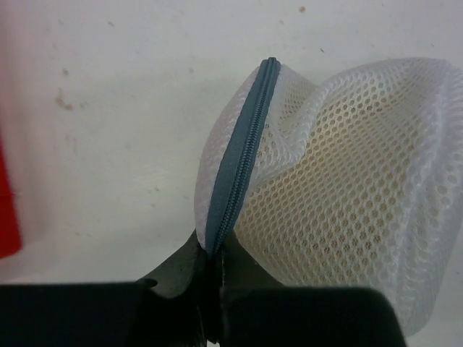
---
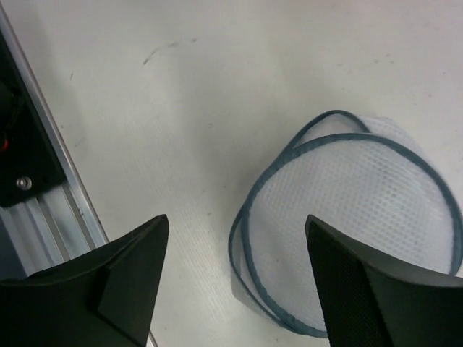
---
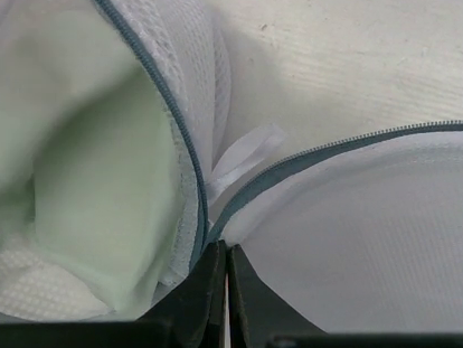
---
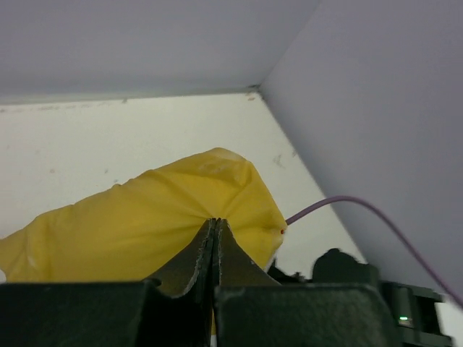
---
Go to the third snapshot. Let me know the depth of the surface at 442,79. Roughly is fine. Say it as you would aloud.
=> one hundred ninety-nine millimetres
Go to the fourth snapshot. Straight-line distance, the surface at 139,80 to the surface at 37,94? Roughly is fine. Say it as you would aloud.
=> two hundred seventeen millimetres
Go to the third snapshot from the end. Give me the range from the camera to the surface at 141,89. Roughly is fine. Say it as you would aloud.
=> two hundred ninety-nine millimetres
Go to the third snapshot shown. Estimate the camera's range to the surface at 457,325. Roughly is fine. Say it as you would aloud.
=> one hundred ninety-two millimetres
